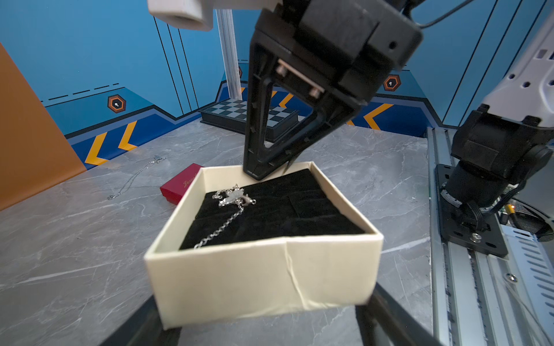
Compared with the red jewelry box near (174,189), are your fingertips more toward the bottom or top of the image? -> bottom
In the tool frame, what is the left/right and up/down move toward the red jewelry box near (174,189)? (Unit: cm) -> left by 17.5 centimetres and down by 10.0 centimetres
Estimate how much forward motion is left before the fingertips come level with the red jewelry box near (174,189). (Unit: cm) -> 23.6 centimetres
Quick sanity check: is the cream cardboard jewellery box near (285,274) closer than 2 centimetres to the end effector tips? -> no
